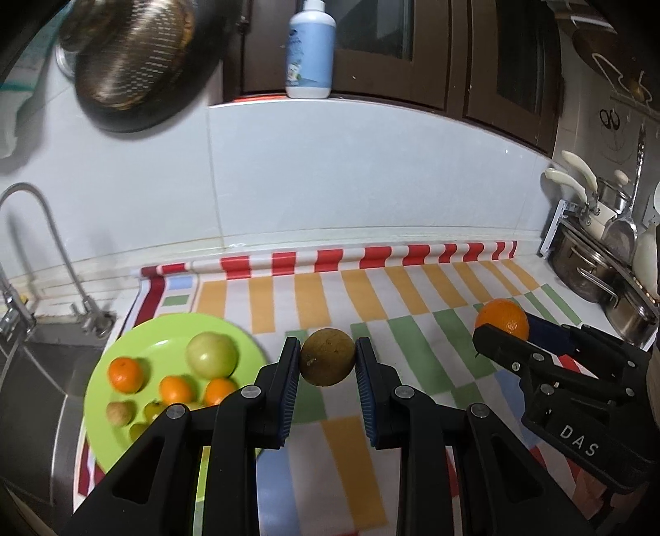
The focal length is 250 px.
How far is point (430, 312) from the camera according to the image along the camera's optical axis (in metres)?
0.323

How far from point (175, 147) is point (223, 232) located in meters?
0.142

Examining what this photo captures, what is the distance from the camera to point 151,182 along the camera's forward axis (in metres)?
0.263

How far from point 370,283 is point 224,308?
0.208 meters

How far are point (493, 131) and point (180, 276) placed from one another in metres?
0.627

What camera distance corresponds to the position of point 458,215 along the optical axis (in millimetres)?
398

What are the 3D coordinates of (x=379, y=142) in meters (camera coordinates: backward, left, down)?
(-0.302, -0.071, -0.186)

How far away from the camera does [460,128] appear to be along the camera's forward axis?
298 mm

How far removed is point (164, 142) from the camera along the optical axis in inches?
9.39

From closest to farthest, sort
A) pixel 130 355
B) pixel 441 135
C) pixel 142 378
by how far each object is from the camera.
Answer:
pixel 142 378 → pixel 130 355 → pixel 441 135

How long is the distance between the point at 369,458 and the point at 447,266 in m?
0.346

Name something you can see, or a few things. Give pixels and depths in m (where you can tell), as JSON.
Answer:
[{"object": "white tiled wall", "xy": [351, 173], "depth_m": 0.323}, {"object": "pump bottle", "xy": [310, 50]}, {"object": "curved tap", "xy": [53, 225]}, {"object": "round brownish-green fruit", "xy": [327, 357], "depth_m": 0.106}, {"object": "striped cloth", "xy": [371, 297], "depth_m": 0.344}, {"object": "sink", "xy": [45, 359]}]

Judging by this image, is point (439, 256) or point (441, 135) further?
point (439, 256)

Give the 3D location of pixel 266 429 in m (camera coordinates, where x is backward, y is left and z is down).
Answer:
(-0.067, 0.019, 0.046)

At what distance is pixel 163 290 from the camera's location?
333 millimetres

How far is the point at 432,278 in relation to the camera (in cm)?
38.5

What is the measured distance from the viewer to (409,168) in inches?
13.04

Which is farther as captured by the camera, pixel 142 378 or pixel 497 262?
pixel 497 262
